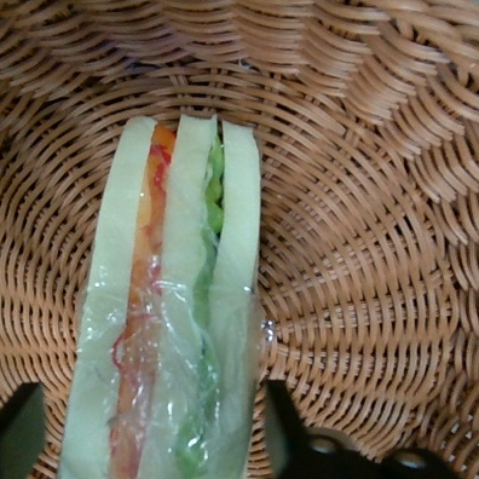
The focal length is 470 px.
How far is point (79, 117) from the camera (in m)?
0.186
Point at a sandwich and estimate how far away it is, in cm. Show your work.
Location: (172, 350)
Opposite edges: (82, 315), (260, 344)
Apparent span = √((260 - 82)² + (344 - 315)²) = 180 px
Physical span ≈ 5.4 cm
Depth = focal length × physical span / apparent span = 470 × 5.4 / 180 = 14.1 cm
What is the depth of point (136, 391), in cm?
12.5
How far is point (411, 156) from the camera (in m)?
0.168
